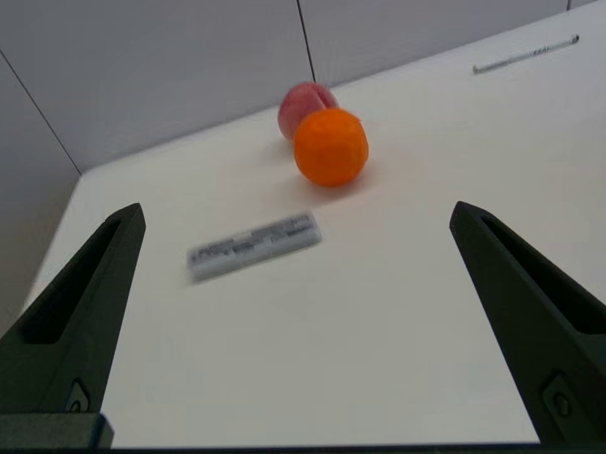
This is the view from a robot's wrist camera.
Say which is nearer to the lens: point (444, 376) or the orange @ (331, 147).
point (444, 376)
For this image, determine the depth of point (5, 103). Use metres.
0.552
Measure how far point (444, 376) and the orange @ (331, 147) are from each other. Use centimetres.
22.9
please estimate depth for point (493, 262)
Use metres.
0.103
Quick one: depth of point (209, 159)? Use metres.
0.554
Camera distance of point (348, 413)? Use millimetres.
249
